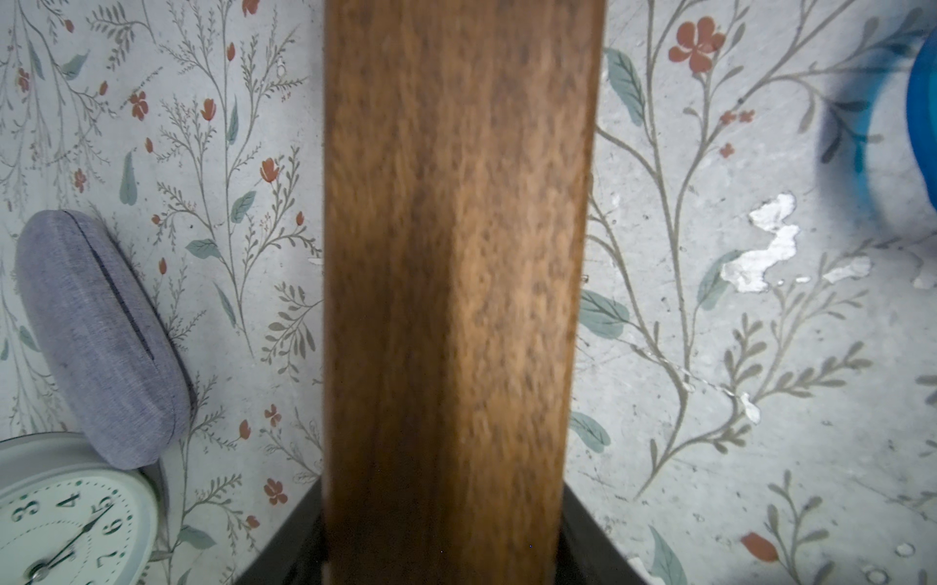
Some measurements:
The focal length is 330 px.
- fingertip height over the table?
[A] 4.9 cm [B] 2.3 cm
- [A]
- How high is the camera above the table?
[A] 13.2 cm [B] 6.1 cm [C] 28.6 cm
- [A]
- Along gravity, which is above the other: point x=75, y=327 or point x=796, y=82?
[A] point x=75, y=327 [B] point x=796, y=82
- [A]
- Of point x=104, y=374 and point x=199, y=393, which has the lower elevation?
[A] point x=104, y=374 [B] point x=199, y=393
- [B]
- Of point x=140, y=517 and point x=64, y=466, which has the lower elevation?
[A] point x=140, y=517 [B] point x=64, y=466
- [A]
